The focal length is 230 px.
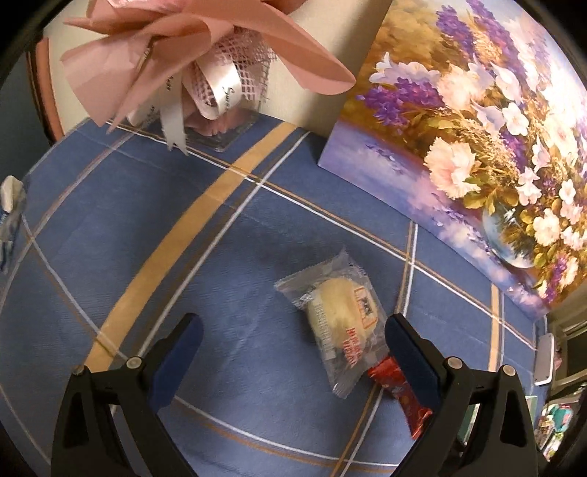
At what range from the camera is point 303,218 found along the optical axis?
0.237 m

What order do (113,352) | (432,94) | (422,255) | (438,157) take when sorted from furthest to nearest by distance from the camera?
(422,255) → (438,157) → (432,94) → (113,352)

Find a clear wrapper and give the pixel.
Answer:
[339,317]

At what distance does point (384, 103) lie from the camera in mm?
197

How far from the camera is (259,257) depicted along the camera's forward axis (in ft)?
0.673

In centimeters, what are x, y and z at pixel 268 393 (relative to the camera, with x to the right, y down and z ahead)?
(-1.9, 11.1, 15.1)

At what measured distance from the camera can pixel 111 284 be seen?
0.513ft

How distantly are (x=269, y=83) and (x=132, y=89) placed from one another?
21.7 centimetres

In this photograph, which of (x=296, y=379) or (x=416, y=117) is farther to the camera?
(x=416, y=117)

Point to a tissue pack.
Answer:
(9, 206)

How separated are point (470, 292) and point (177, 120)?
0.430 m

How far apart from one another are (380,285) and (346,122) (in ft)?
0.624

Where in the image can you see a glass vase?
(513, 237)

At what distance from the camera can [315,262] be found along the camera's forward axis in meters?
0.216

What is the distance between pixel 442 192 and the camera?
23.5 centimetres

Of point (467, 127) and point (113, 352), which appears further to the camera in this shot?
point (467, 127)

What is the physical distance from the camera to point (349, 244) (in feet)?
0.770

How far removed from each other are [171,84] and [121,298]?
20.4cm

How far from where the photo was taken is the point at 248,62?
0.473ft

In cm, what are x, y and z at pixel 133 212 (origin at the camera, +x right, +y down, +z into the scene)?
(-16.9, -4.2, 19.4)

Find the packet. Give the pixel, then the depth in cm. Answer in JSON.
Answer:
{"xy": [398, 385], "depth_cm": 14.6}
